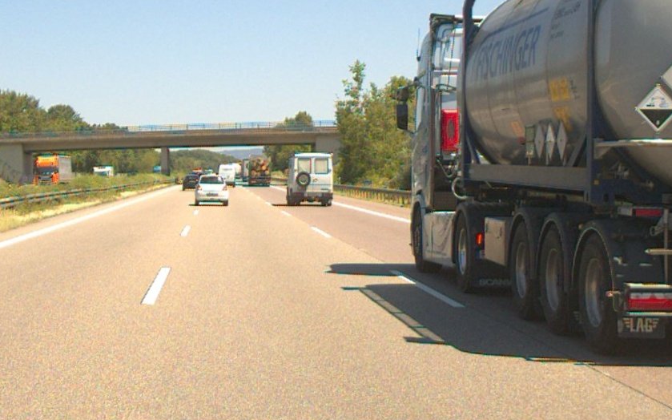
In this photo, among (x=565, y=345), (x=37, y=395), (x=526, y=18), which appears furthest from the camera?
(x=526, y=18)

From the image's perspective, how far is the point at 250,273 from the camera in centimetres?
2084

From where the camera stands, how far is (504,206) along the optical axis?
2008cm

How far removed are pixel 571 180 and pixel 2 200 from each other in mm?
32859

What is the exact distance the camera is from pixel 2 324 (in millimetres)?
13383

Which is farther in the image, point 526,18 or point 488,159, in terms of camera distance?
point 488,159

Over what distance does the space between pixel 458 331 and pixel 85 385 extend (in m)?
4.91

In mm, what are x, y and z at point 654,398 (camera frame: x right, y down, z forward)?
(2265, 1277, 9455)

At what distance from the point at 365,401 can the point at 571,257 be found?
426 centimetres

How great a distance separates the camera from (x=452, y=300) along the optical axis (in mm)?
16526

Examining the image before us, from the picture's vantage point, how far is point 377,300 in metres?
16.7

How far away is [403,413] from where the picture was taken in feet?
28.4

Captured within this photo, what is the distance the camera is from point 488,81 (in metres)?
16.2

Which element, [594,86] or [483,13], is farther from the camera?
[483,13]

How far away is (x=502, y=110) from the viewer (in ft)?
51.3

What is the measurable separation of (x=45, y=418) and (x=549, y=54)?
703 cm

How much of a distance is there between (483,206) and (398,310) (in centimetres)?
486

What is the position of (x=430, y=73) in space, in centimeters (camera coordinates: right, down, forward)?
(153, -211, 2108)

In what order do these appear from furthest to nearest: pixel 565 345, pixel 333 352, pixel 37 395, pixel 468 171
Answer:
pixel 468 171
pixel 565 345
pixel 333 352
pixel 37 395

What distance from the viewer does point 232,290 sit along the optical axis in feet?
58.0

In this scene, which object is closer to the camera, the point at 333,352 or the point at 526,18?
the point at 333,352

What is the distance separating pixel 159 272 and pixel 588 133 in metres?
10.1

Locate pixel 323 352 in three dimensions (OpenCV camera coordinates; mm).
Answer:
(-114, 1201, 11575)
